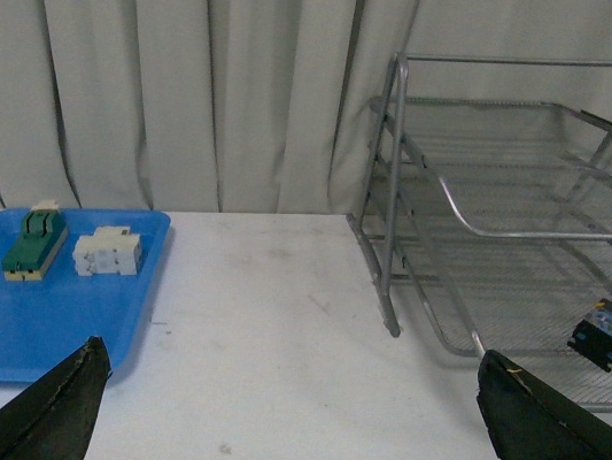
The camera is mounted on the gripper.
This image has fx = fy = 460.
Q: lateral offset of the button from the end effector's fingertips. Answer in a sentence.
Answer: The sideways correction needed to align the end effector with the button is 26.3 centimetres right.
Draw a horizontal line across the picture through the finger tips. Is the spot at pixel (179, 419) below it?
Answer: Yes.
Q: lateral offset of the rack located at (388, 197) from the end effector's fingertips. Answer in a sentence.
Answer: The sideways correction needed to align the end effector with the rack is 15.3 centimetres right.
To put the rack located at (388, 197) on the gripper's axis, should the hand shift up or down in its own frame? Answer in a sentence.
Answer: In the end effector's frame, pointing straight at the rack located at (388, 197) requires the gripper to move down.
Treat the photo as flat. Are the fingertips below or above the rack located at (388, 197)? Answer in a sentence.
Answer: The fingertips appear below the rack located at (388, 197) in the photo.
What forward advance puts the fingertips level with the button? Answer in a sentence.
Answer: The forward offset of the button from the gripper's fingertips along the tool axis is 19.2 centimetres.
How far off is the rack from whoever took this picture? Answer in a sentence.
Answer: The camera sees the rack at a depth of 51.0 centimetres.
